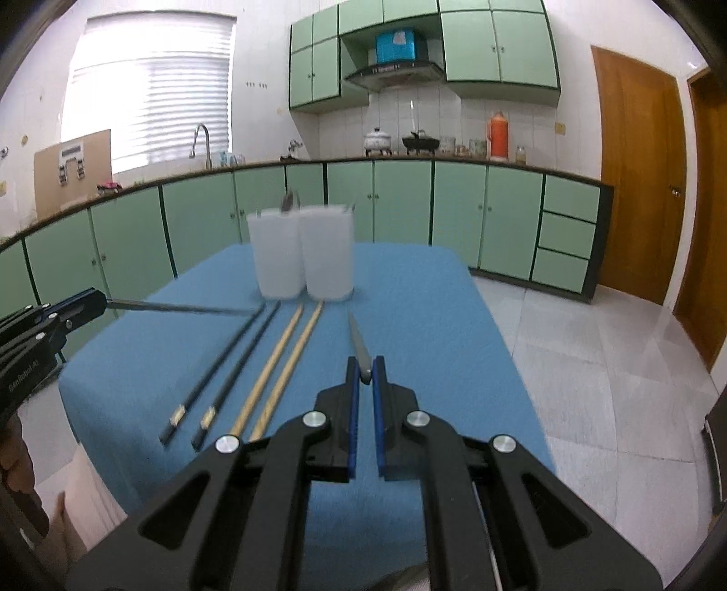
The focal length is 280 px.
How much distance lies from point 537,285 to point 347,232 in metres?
1.657

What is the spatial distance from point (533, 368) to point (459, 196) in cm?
116.5

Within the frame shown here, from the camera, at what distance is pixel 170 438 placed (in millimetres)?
168

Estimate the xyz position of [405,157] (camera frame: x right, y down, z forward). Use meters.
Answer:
(0.272, -0.964, 1.739)

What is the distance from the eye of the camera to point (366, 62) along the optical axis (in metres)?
1.951

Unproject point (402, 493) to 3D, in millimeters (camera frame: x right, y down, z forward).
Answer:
(24, 126, 147)

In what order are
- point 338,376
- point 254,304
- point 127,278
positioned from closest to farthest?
point 338,376 → point 254,304 → point 127,278

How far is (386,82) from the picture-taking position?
1.827m

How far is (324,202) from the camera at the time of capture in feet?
7.415

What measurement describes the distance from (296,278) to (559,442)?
894mm

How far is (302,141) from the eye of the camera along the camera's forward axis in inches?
97.18

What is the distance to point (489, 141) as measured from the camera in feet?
4.781

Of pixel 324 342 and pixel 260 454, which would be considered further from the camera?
pixel 324 342

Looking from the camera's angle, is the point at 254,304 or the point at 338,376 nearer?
the point at 338,376

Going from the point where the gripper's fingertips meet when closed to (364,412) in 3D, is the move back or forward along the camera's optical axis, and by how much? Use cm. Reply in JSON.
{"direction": "forward", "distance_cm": 8.3}

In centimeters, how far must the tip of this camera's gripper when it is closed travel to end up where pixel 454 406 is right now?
12.6

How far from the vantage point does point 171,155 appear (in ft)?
4.833

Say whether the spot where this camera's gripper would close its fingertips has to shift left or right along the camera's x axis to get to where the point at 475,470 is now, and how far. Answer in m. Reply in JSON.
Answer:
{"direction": "right", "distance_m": 0.028}

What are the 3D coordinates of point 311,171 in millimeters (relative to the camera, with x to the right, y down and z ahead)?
(-427, -1006, 2035)

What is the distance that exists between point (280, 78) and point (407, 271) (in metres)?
2.672

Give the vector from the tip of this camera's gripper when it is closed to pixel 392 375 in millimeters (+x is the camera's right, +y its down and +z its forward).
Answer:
(24, 36, 123)

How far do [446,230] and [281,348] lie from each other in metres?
1.714

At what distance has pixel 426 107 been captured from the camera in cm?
193.3

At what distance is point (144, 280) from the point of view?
1178 mm

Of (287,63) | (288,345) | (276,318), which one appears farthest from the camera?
(287,63)

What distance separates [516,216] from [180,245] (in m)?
1.996

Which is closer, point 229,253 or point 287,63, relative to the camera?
point 229,253
